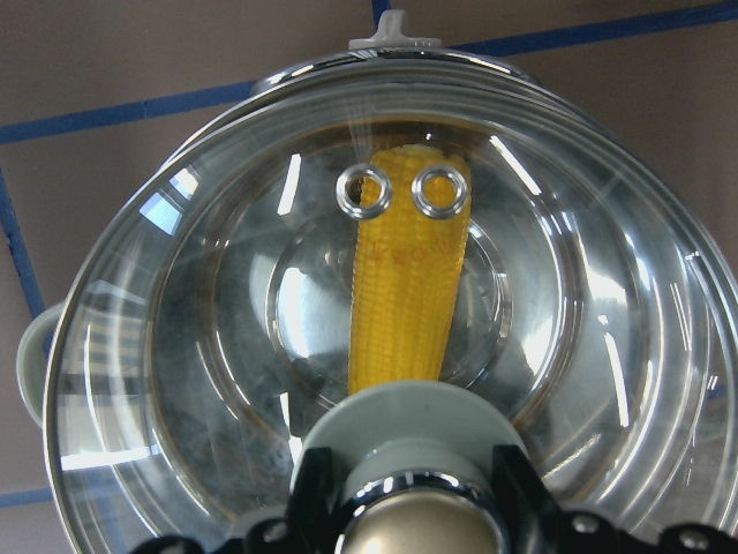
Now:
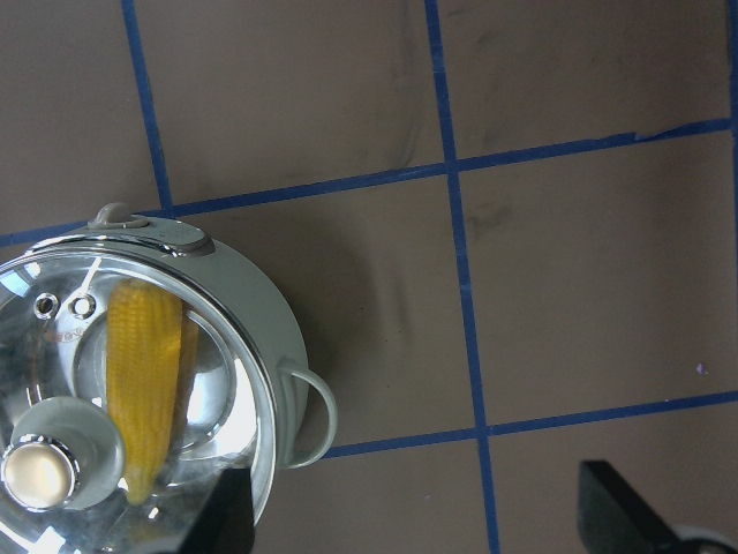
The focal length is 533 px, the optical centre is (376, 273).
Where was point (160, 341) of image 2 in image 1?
[455, 247]
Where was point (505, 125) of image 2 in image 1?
out of view
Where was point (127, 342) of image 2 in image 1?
[410, 248]
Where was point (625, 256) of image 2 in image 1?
out of view
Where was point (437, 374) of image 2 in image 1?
out of view
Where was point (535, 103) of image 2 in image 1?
out of view
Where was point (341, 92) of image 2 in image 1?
out of view
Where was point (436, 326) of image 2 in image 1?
out of view
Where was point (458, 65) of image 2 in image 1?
out of view
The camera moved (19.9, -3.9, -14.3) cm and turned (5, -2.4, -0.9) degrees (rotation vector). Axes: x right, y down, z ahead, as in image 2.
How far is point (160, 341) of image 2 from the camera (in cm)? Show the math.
In image 1: (455, 247)
Lens distortion: small
Corrected for the turn = (455, 247) rotated by (-5, 2.4, 0.9) degrees = (478, 295)
Parallax in x = 478 − 160 = 318 px
Pixels from centre = 478 − 376 = 102 px
Depth = (focal length × move right − pixels from centre × move ahead) ÷ parallax = (533 × 19.9 − 102 × (-14.3)) ÷ 318 = (10606.7 − (-1458.6)) ÷ 318 = 12065.3 ÷ 318 = 37.9 cm
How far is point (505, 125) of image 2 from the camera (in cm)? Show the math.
In image 1: out of view, so can't triangulate
Depth by eye ≈ 43.6 cm
